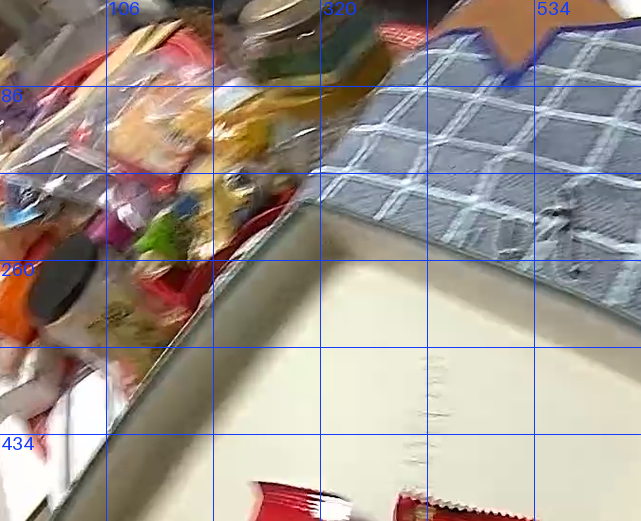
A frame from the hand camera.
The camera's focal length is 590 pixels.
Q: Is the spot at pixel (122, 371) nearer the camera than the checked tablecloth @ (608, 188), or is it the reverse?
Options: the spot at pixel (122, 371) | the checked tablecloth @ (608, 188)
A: the checked tablecloth @ (608, 188)
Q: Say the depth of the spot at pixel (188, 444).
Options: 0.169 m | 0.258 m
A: 0.258 m
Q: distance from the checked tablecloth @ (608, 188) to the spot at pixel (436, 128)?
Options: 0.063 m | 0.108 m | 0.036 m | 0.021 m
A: 0.108 m
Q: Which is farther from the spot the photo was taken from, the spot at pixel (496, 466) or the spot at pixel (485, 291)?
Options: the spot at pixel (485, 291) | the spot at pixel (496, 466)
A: the spot at pixel (485, 291)
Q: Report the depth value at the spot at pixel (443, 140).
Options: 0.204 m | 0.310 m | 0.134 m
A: 0.310 m
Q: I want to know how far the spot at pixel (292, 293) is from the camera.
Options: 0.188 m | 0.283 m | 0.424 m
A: 0.283 m
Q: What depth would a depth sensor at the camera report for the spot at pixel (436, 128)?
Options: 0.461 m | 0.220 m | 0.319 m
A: 0.319 m
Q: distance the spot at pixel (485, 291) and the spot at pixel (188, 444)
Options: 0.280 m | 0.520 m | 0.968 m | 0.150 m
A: 0.150 m
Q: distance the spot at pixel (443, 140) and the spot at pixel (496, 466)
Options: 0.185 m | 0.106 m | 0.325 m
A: 0.185 m
